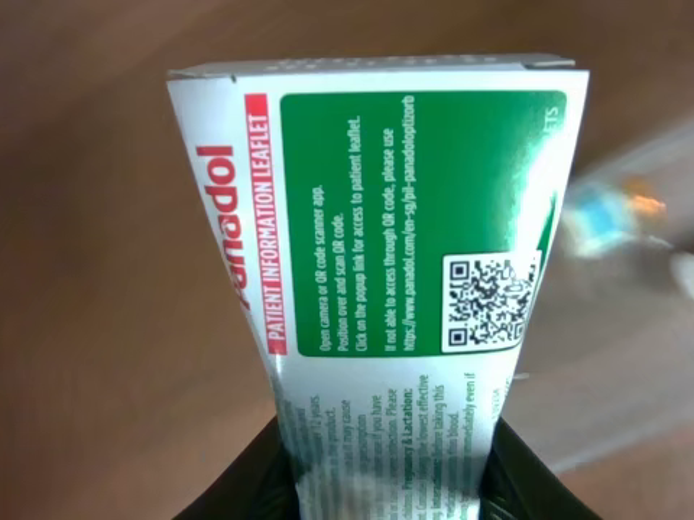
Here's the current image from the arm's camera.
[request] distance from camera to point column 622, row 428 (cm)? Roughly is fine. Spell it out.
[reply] Thirty-two centimetres.
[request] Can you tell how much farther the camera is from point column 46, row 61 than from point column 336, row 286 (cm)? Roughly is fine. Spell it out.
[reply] Thirty-two centimetres.
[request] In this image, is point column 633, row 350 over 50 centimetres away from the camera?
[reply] No.
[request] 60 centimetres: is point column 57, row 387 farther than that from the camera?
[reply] No.
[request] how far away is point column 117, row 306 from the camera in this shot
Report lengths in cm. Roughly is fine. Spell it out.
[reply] Thirty-nine centimetres.
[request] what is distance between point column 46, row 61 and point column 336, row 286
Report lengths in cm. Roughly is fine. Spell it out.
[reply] Forty-two centimetres.
